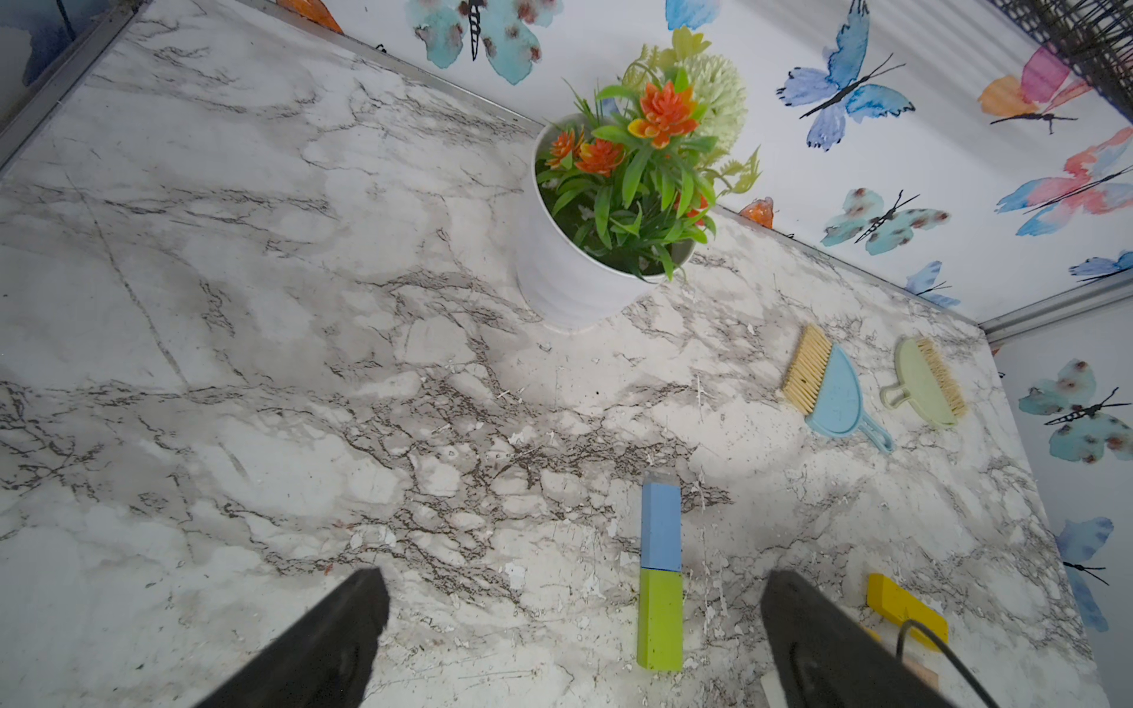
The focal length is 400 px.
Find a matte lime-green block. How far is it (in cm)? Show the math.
Position in the image: (662, 583)
Edges: (639, 619), (682, 620)
Size in the image = √((682 - 639)² + (620 - 619)²) = 43 px
Real size ≈ 3.3 cm
Distance = focal length · real size / size in the image = 400 · 3.3 / 43 = 30.7 cm
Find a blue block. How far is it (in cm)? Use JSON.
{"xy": [658, 495], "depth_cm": 32.3}
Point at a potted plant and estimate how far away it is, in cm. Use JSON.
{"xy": [631, 170], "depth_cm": 19.2}
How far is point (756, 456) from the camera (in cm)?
39.2
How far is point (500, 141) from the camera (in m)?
0.407
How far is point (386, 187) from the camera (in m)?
0.343
